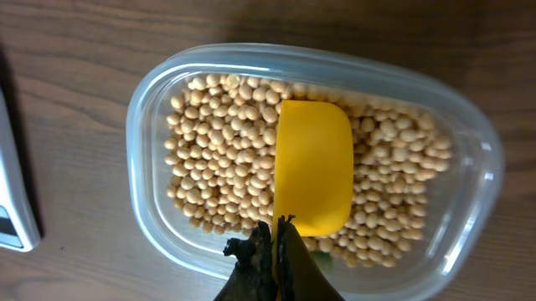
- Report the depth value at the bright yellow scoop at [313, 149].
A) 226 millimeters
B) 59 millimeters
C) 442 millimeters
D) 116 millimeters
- D
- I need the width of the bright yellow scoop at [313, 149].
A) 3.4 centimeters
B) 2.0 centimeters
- A
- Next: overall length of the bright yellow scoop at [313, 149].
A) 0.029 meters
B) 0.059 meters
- B
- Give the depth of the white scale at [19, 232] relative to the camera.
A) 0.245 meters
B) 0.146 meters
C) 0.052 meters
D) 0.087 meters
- A
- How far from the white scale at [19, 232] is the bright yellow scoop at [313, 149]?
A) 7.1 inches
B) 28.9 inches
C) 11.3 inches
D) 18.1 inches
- C
